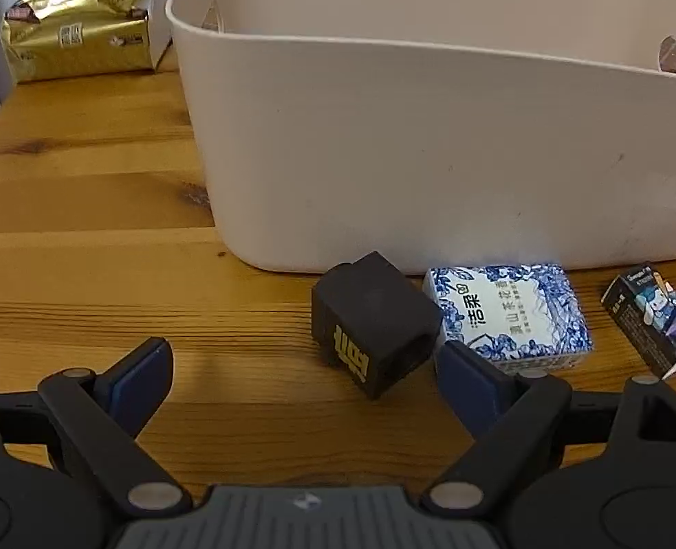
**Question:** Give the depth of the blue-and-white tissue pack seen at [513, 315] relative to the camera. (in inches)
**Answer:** 7.6

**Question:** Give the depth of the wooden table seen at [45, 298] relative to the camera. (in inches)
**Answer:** 8.4

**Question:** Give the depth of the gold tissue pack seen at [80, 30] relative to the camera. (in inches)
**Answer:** 12.8

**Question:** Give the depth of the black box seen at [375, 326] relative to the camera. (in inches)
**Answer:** 7.0

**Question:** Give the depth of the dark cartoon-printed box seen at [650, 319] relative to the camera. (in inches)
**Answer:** 7.6

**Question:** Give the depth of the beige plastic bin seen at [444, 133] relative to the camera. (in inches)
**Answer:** 6.2

